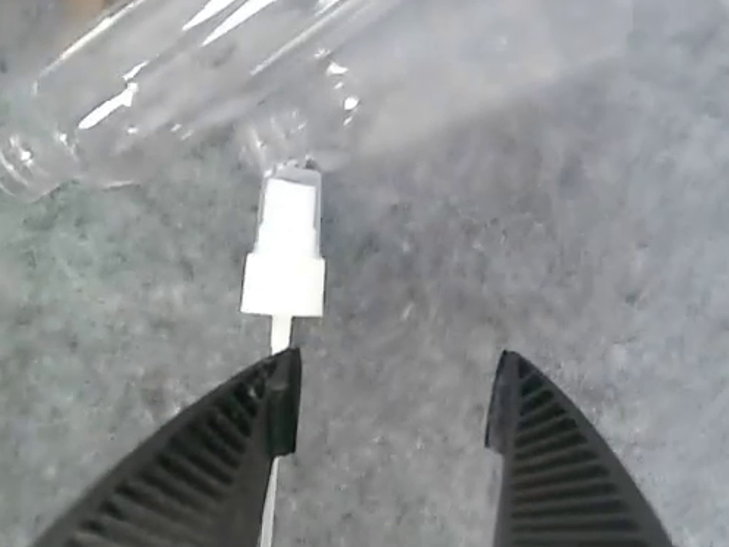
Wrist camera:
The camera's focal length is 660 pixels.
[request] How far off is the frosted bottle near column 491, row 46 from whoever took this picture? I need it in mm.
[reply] 224 millimeters
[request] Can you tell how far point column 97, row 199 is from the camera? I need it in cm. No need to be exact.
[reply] 19 centimeters
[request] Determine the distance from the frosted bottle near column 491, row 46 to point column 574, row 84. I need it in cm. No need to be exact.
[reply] 3 centimeters
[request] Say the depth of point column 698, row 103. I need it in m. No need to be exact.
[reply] 0.25 meters
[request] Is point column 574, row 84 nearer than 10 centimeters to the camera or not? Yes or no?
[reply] no
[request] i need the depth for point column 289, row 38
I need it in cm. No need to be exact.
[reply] 20 centimeters
